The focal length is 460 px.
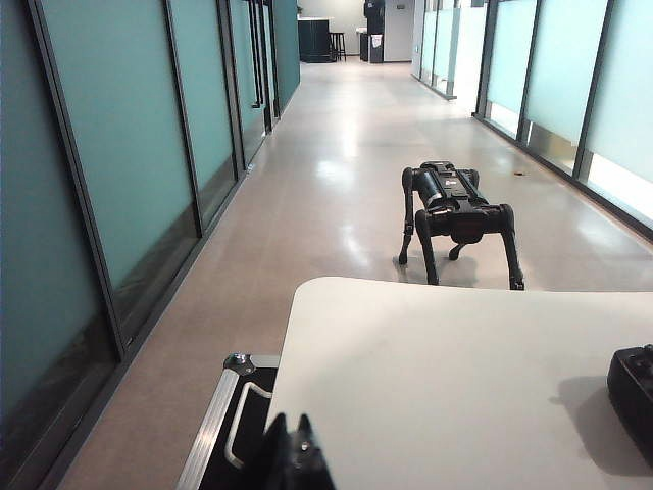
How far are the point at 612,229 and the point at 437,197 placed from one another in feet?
4.67

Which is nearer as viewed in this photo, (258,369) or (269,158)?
(258,369)

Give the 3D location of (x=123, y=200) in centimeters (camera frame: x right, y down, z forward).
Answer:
(-71.6, -15.5, 157.4)

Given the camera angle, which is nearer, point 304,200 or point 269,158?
point 304,200

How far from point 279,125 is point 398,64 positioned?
12.498ft

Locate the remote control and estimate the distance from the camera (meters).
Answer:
[635,393], 0.395 meters

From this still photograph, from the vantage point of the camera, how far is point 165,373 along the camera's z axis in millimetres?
1526

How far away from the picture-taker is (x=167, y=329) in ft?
5.75

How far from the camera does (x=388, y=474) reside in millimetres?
354

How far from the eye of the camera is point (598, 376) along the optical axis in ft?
1.50

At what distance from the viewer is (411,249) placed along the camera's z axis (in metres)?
2.34

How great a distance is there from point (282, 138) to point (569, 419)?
443.1cm

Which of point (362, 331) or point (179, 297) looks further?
point (179, 297)

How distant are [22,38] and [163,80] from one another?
0.89 meters

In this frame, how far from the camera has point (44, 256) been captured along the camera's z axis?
1.14 m

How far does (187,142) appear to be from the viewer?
2.18m

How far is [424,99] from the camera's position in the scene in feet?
20.27

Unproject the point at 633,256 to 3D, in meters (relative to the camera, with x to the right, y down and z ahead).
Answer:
(1.432, 0.050, 2.240)
